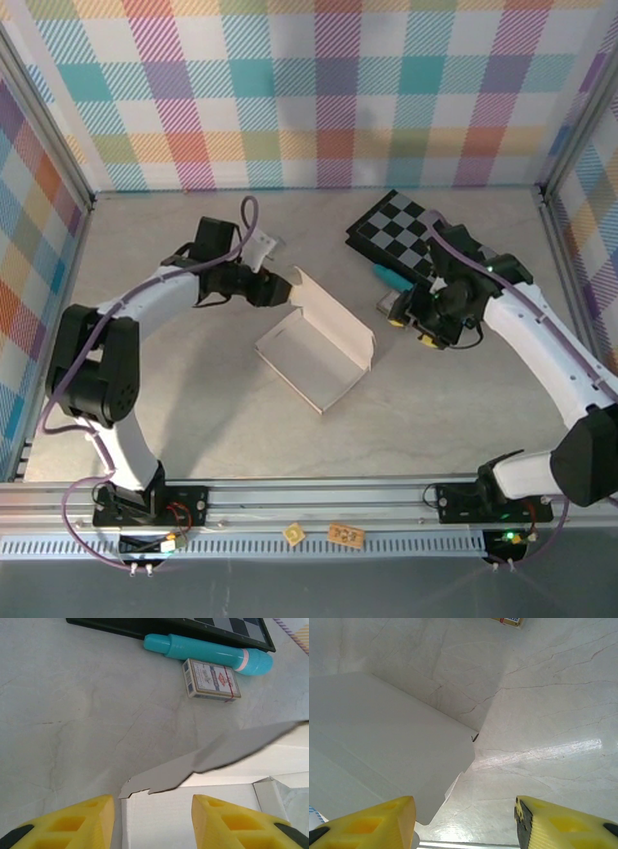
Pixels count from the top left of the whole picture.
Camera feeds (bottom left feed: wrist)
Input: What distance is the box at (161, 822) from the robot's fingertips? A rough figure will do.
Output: 13cm
